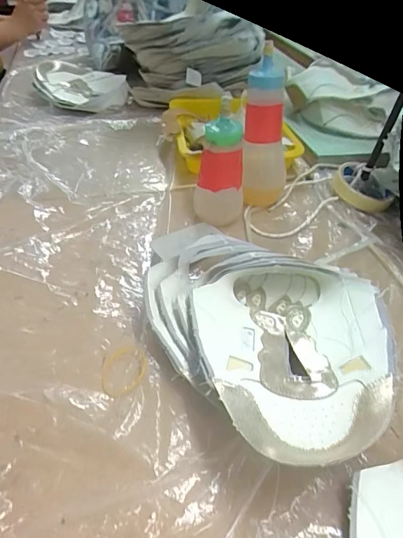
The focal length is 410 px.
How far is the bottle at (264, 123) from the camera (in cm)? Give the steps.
Endpoints: (265, 42), (264, 207)
Actual span ~ 21.9 cm
Apparent span = sqrt((265 - 264)**2 + (207 - 42)**2) = 165 px
Depth = focal length * actual span / apparent span = 410 * 21.9 / 165 = 54.4 cm
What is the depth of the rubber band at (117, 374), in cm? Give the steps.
Endpoints: (123, 346), (123, 395)
Actual span ~ 4.4 cm
Apparent span = 395 - 346 = 49 px
Depth = focal length * actual span / apparent span = 410 * 4.4 / 49 = 36.8 cm
